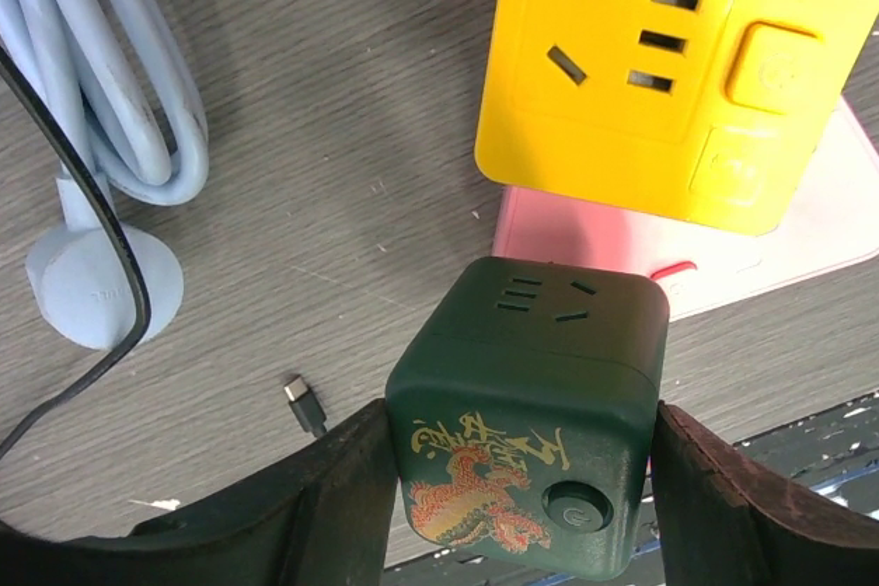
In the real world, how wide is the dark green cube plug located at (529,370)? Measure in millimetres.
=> Approximately 53 mm.
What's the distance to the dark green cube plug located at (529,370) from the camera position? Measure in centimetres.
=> It's about 12.2 cm away.
